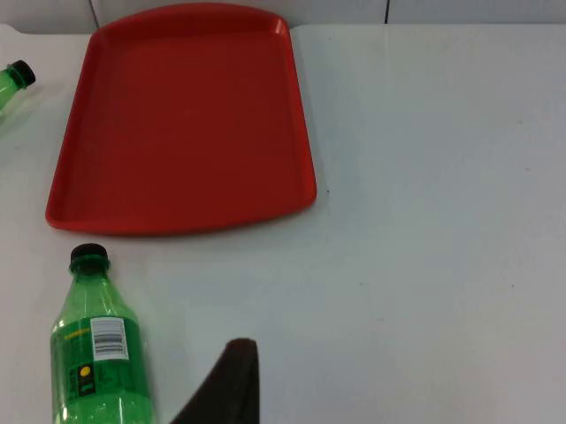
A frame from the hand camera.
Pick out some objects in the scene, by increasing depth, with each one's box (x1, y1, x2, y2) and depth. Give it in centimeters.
- green plastic bottle: [50, 244, 155, 424]; 36.1 cm
- red tray: [46, 4, 316, 235]; 61.2 cm

